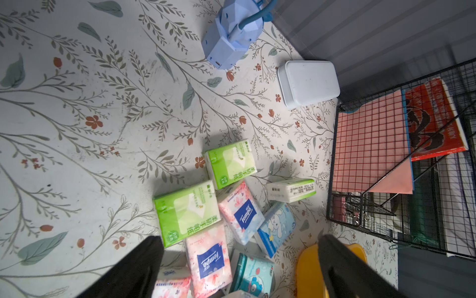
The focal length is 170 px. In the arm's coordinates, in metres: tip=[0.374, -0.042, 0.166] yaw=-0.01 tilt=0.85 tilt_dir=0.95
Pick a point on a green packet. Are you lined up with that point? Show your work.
Green packet: at (187, 208)
Going straight down, the gripper lands at: (181, 213)
Error right in the image ~ 0.007 m
Error up in the image ~ 0.004 m
Image right, in the arm's axes = (cos(yaw), sin(yaw)) = (cos(-0.01), sin(-0.01)) = (1.000, -0.010)
Image up, in the arm's axes = (-sin(yaw), cos(yaw)) = (0.010, 1.000)
Move = error right * image right + error up * image up = 0.007 * (1.000, -0.010) + 0.004 * (0.010, 1.000) = (0.007, 0.004) m
Target = tip + move = (0.374, -0.042) + (0.007, 0.004) = (0.381, -0.038) m
Length of the move = sqrt(0.007**2 + 0.004**2) = 0.008 m
Lined up (within 0.02 m)? 0.008 < 0.02, so yes
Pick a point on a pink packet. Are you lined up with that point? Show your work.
Pink packet: at (207, 249)
Going straight down, the gripper lands at: (181, 213)
Error right in the image ~ 0.034 m
Error up in the image ~ -0.044 m
Image right, in the arm's axes = (cos(yaw), sin(yaw)) = (cos(-0.01), sin(-0.01)) = (1.000, -0.010)
Image up, in the arm's axes = (-sin(yaw), cos(yaw)) = (0.010, 1.000)
Move = error right * image right + error up * image up = 0.034 * (1.000, -0.010) + (-0.044) * (0.010, 1.000) = (0.034, -0.044) m
Target = tip + move = (0.374, -0.042) + (0.034, -0.044) = (0.408, -0.086) m
Length of the move = sqrt(0.034**2 + (-0.044)**2) = 0.056 m
Lined up (within 0.02 m)? 0.056 >= 0.02, so no
